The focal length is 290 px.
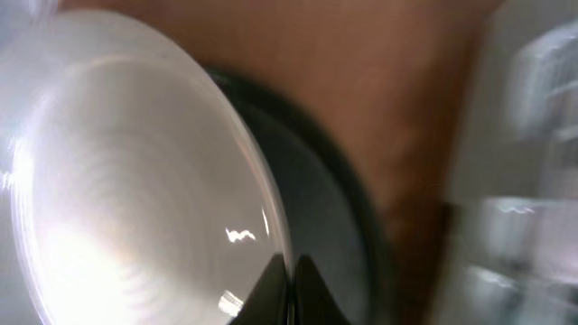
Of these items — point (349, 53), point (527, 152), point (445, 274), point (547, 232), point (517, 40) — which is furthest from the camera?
point (349, 53)

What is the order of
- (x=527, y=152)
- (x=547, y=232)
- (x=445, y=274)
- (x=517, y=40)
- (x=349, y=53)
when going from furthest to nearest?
(x=349, y=53)
(x=445, y=274)
(x=517, y=40)
(x=527, y=152)
(x=547, y=232)

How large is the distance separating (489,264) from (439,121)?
0.384ft

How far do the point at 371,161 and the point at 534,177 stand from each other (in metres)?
0.108

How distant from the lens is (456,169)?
0.216 metres

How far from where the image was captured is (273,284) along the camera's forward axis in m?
0.071

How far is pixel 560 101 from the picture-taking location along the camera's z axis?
0.148 m

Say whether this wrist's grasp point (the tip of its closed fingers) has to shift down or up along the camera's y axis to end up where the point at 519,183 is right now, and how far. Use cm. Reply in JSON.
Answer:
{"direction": "up", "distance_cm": 2.4}

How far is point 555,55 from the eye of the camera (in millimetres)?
167

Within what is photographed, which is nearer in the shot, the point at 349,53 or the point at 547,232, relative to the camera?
the point at 547,232

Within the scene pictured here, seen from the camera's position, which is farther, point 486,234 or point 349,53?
point 349,53

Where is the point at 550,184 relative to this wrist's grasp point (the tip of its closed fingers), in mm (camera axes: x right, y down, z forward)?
(119, -25, 36)

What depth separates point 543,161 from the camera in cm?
13.8

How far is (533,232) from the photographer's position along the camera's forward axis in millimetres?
139

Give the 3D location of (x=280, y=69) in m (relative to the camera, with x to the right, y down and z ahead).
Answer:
(-0.005, -0.080, 0.254)

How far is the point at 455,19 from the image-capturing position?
0.801 feet

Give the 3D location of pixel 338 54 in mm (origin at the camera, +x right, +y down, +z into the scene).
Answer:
(44, -92, 250)

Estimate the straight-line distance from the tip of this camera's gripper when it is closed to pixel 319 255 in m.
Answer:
0.140

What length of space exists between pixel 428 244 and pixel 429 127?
0.299ft

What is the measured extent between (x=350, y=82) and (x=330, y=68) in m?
0.021

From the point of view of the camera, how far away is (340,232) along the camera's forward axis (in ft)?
0.744

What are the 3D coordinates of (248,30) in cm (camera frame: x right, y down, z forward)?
(-3.4, -11.8, 26.2)

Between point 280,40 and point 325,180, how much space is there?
129 millimetres

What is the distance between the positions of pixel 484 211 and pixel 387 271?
0.074 metres

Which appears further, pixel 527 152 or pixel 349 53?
pixel 349 53

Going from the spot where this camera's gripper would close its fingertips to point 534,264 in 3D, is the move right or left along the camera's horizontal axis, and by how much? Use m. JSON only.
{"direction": "right", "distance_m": 0.116}

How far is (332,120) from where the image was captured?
243 millimetres
